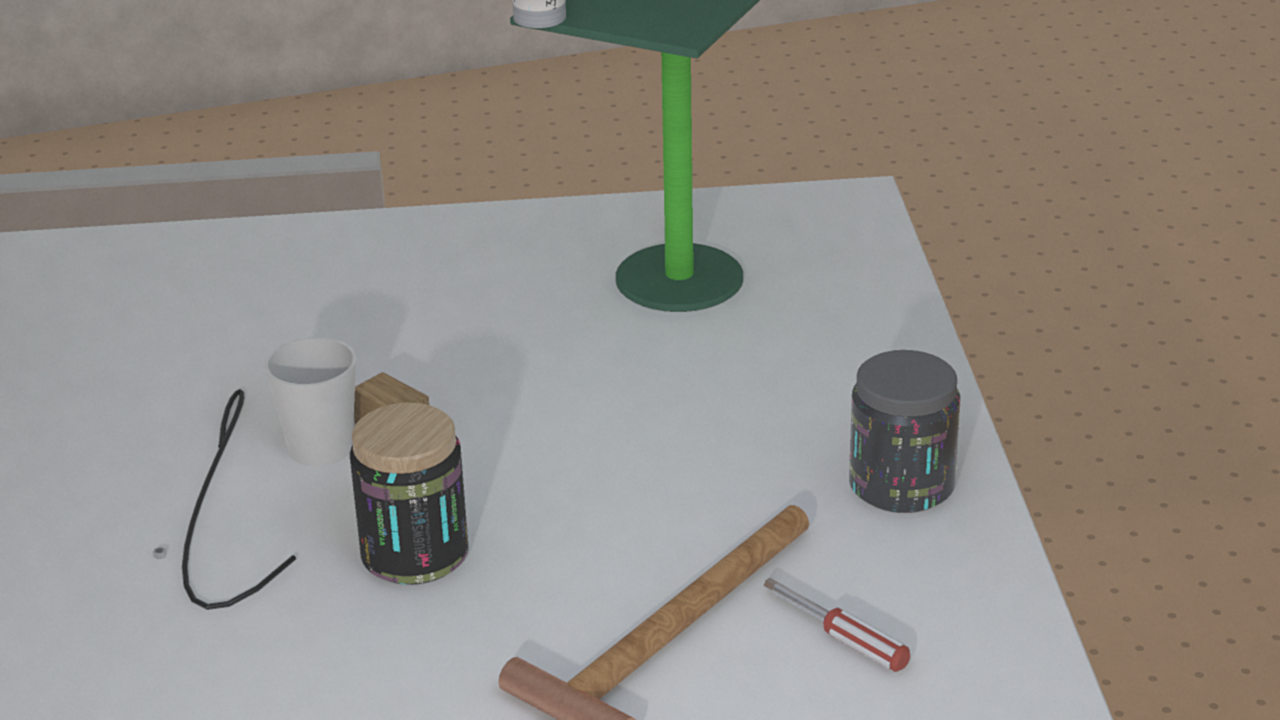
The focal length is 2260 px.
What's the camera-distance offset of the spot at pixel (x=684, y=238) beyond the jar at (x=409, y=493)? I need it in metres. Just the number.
0.41
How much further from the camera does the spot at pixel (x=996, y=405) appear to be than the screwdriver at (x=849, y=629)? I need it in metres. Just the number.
1.52
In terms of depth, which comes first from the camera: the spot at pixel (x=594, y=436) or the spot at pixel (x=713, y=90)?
spot at pixel (x=594, y=436)
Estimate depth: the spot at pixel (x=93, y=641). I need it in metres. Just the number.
1.72
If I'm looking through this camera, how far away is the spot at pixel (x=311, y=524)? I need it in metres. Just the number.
1.85
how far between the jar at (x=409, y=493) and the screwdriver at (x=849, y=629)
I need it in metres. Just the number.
0.35
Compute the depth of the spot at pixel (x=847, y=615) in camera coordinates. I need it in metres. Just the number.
1.70
